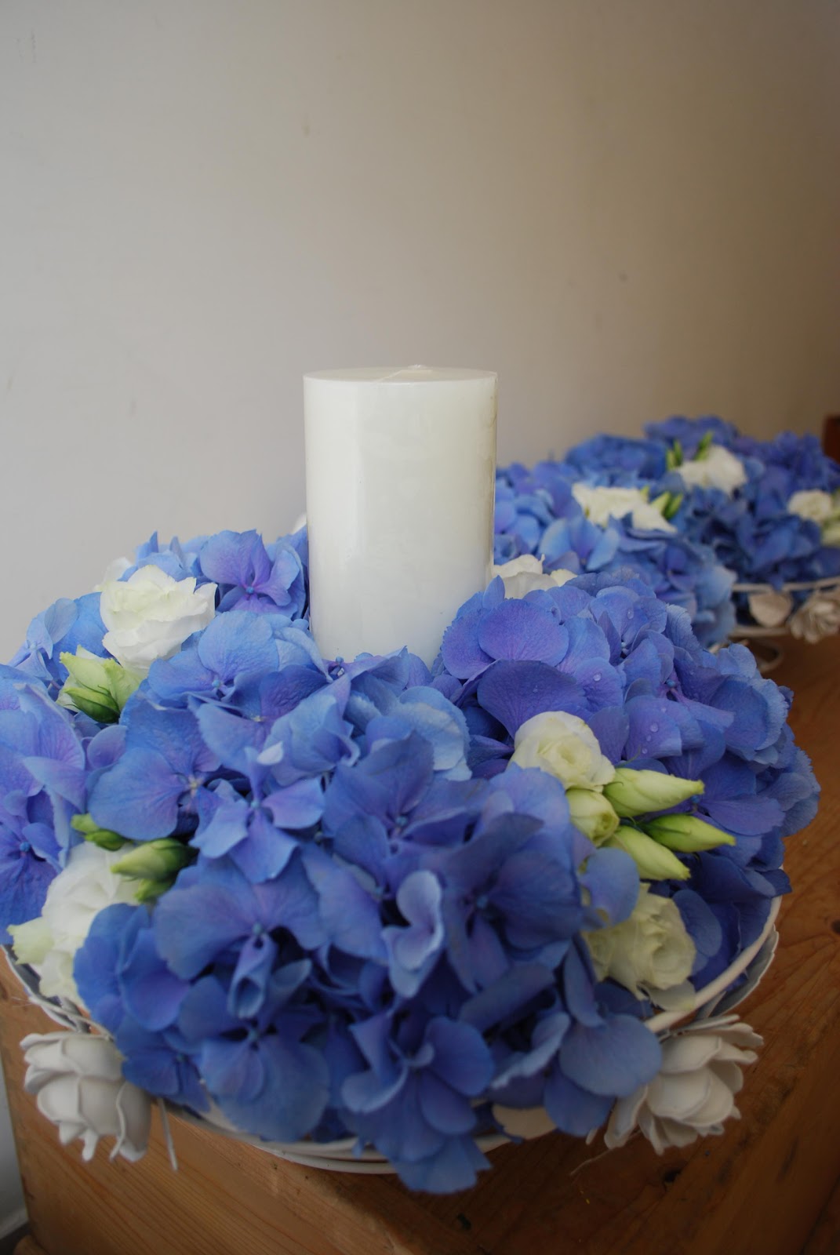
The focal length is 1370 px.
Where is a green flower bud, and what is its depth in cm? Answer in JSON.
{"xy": [648, 791], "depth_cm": 43.2}
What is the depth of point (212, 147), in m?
0.661
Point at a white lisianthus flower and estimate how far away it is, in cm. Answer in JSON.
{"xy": [70, 916], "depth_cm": 41.8}
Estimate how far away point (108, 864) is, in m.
0.423
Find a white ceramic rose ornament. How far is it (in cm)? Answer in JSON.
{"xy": [689, 1085], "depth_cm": 41.4}
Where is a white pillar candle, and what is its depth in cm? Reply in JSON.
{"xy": [397, 502], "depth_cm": 48.5}
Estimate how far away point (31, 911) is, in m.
0.442
